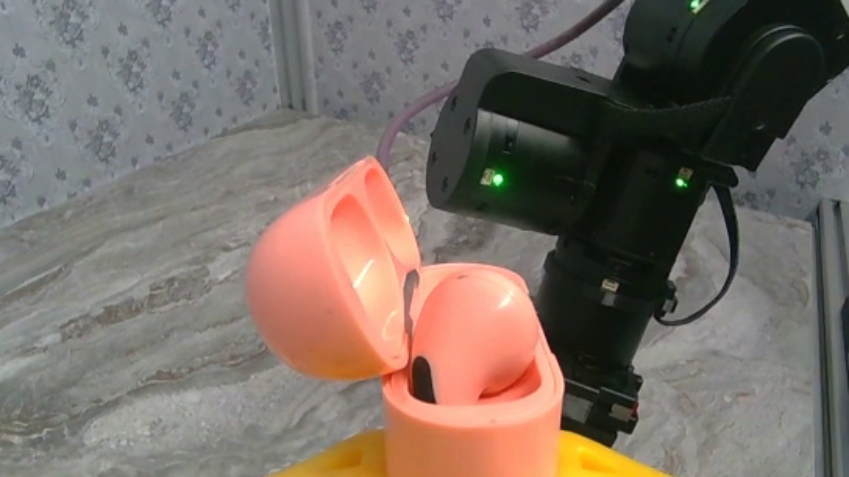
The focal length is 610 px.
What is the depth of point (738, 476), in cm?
36.3
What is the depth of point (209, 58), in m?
0.793
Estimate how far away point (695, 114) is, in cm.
23.6
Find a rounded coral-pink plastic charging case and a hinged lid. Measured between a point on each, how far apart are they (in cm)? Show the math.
Rounded coral-pink plastic charging case: at (475, 446), depth ≈ 6.3 cm
Hinged lid: at (334, 275), depth ≈ 6.0 cm
Difference in the image plane ≈ 2.2 cm
Depth difference = 6.3 - 6.0 = 0.3 cm
Total distance = sqrt(difference in the image plane^2 + depth difference^2) = sqrt(2.2^2 + 0.3^2) = 2.2 cm
